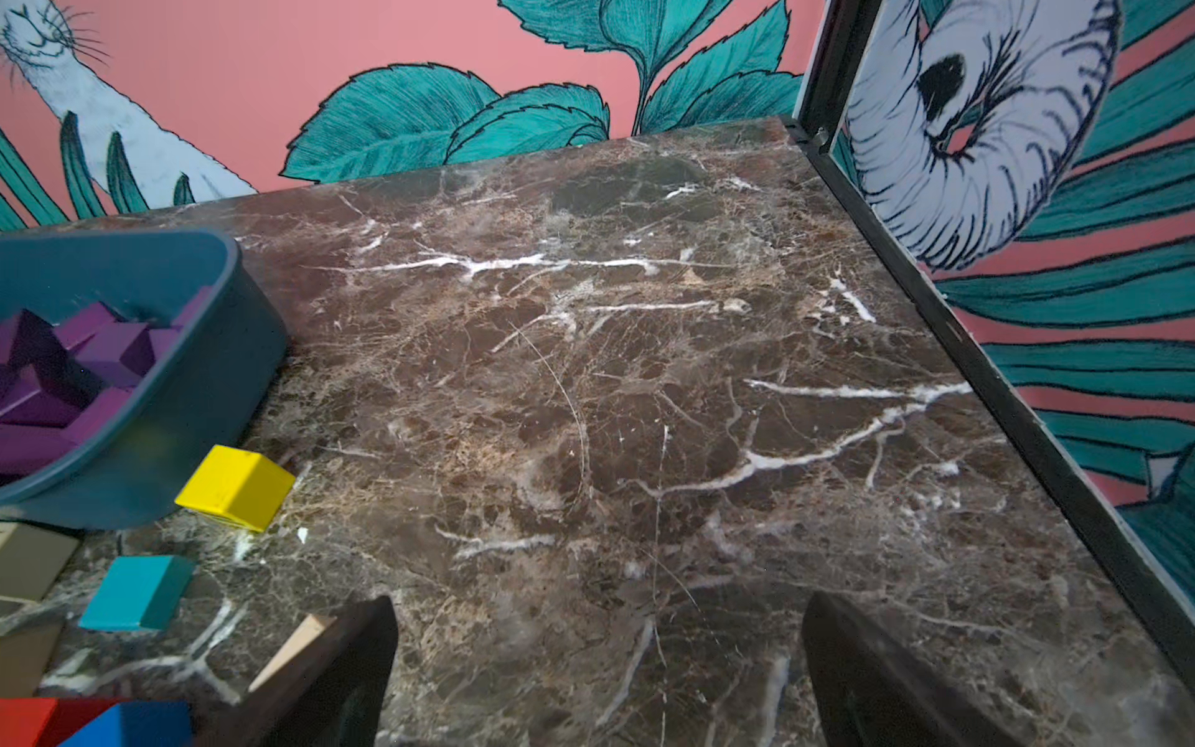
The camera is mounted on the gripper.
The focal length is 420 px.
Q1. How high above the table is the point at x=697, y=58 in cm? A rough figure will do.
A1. 4cm

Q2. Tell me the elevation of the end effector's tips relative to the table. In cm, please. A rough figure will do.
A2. 10cm

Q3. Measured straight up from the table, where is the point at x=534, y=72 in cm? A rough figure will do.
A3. 4cm

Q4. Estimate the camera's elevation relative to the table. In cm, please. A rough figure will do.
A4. 20cm

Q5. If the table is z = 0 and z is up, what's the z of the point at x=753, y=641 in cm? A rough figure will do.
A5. 0cm

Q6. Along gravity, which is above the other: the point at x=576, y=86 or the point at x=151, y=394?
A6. the point at x=151, y=394

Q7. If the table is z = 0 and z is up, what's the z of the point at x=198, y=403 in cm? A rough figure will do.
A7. 4cm

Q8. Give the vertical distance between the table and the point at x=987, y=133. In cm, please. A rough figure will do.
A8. 4cm

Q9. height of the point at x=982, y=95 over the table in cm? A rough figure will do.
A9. 6cm

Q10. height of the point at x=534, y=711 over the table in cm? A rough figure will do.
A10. 0cm

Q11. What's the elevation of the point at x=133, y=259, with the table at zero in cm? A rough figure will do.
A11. 5cm

